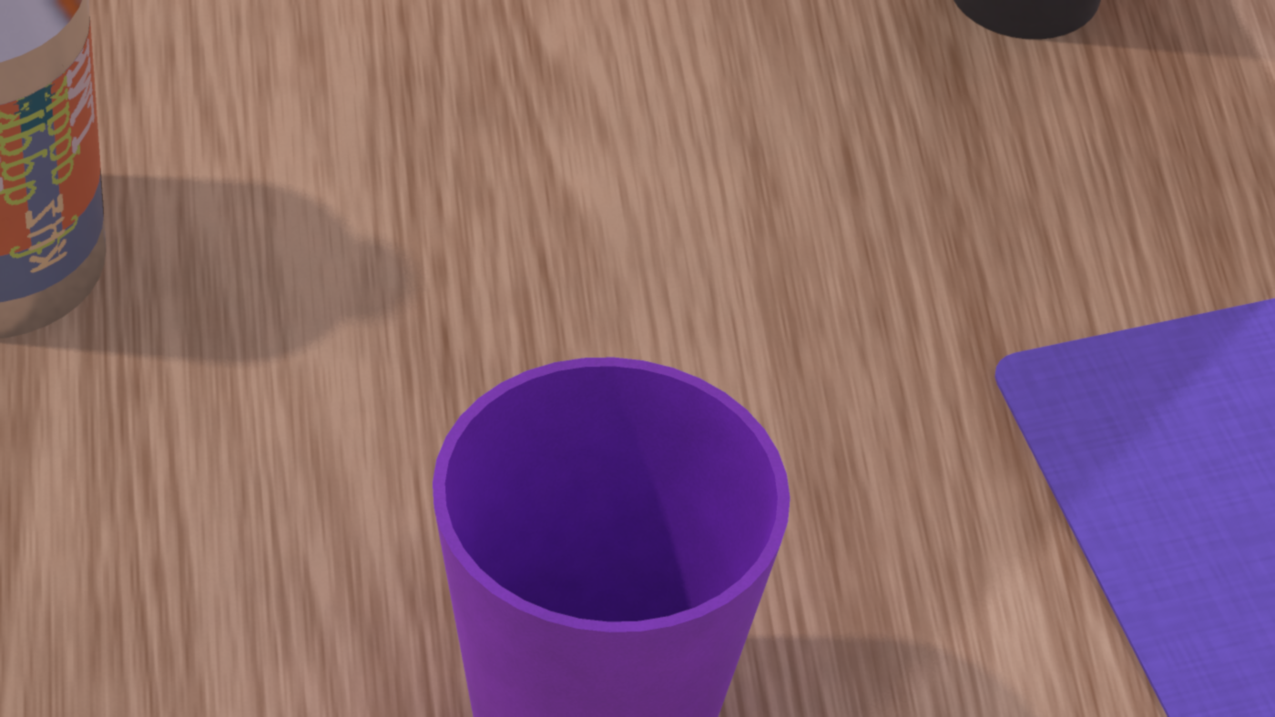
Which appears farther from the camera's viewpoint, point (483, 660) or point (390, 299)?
point (390, 299)

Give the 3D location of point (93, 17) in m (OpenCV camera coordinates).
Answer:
(-0.166, -0.104, 1.133)

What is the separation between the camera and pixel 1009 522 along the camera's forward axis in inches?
40.14

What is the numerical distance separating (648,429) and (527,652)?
78 mm

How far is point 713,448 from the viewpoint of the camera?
924 mm

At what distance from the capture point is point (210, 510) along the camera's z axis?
1.006 meters

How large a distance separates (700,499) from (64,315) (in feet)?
0.711

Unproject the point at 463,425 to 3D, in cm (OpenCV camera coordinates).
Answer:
(-4.3, 1.6, 90.5)

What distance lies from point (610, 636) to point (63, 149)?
9.36 inches

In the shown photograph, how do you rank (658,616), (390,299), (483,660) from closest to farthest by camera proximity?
(483,660) → (658,616) → (390,299)

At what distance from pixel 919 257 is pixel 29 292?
258 millimetres

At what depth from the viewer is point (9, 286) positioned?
1.029m

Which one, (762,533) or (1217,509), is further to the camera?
(1217,509)

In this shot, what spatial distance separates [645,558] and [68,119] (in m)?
0.199

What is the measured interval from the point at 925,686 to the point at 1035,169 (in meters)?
0.200

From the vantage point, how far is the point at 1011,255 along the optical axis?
1.088 meters

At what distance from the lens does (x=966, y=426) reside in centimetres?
104.2

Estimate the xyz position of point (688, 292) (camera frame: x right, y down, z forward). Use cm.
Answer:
(1.5, -1.9, 107.0)

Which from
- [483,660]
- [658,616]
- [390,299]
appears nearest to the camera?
[483,660]

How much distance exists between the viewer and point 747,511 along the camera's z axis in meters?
0.920

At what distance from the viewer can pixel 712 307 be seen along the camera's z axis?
3.501ft

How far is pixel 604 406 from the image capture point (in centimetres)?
92.9

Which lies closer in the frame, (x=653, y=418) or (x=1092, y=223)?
(x=653, y=418)
